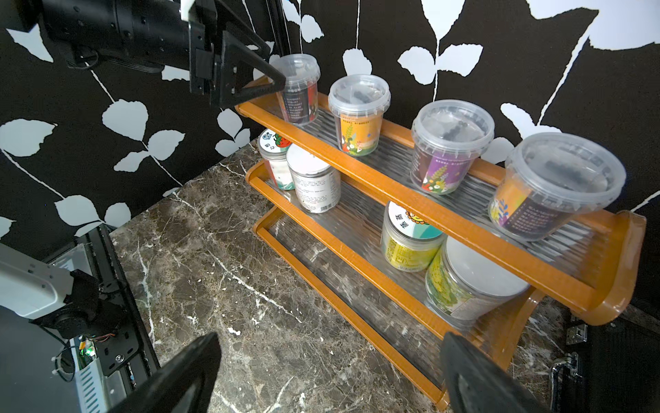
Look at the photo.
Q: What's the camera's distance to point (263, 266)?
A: 546 millimetres
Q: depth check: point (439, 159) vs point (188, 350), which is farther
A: Point (439, 159)
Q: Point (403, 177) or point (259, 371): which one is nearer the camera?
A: Point (403, 177)
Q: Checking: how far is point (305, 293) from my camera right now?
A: 502 millimetres
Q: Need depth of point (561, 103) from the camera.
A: 367 millimetres
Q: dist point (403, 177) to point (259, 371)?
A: 412 millimetres
